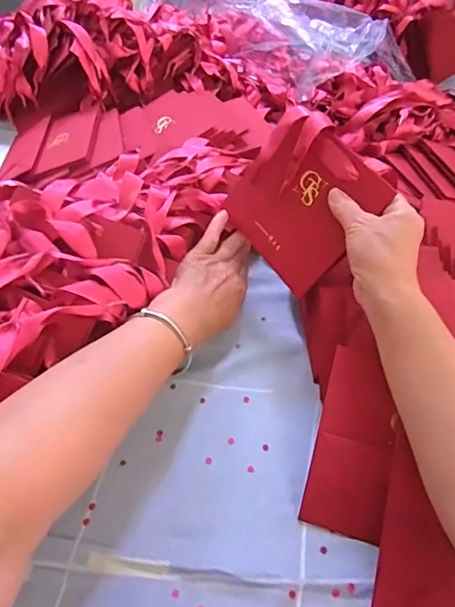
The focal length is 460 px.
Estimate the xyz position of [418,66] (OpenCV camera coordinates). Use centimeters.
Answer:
(40.1, -50.0, 90.5)

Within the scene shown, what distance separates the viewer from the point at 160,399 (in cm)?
43.7

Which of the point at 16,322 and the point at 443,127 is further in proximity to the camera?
the point at 443,127

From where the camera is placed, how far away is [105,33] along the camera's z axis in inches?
26.41

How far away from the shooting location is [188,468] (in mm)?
404

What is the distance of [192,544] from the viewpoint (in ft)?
1.213

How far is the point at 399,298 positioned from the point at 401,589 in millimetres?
201

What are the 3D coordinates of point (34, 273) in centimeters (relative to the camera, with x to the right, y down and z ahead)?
(-15.9, -2.7, 39.6)

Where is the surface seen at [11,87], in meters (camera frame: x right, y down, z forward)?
(-0.317, -0.321, 0.674)

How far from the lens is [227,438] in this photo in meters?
0.421

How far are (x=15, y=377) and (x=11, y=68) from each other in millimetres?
527

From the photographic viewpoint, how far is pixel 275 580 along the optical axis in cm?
35.6

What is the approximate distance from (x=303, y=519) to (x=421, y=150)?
55.8cm

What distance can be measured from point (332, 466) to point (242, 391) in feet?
0.358

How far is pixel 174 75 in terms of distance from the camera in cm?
73.6

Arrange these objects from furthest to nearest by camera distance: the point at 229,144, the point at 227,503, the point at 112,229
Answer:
the point at 229,144, the point at 112,229, the point at 227,503

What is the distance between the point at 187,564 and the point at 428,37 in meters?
0.975

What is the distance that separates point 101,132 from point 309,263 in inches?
14.34

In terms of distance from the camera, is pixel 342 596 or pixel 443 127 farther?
pixel 443 127

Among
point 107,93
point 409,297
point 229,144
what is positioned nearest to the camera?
point 409,297

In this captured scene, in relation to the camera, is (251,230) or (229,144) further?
(229,144)

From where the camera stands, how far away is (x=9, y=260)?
0.391 meters

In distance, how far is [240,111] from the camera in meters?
0.659
